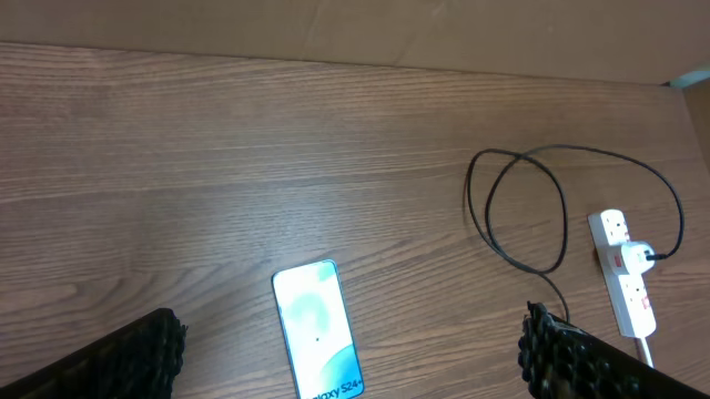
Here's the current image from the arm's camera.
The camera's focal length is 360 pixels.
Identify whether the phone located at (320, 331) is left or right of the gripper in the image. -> Left
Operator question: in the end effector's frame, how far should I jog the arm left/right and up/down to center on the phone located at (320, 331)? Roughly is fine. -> 0.04 metres to the left, then 0.24 metres down
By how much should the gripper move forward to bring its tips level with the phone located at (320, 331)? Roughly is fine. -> Around 0.23 metres
